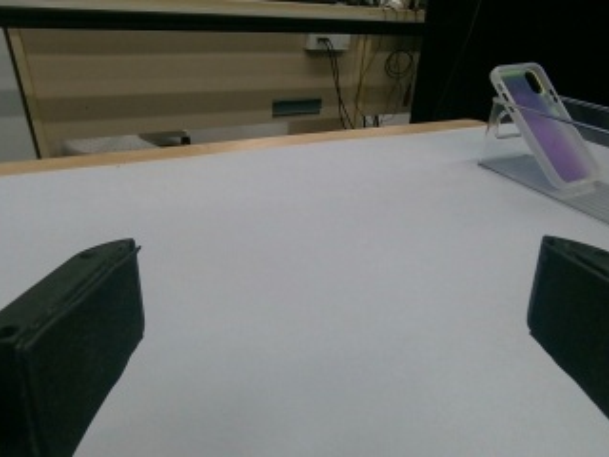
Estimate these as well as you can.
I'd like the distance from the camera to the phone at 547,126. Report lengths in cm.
39.8 centimeters
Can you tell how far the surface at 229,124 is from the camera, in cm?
154.3 centimeters
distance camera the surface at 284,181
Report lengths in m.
0.391 meters
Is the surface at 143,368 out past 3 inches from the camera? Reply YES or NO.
YES
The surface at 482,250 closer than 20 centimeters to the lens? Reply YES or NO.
NO
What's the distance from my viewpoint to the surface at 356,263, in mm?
278 millimeters
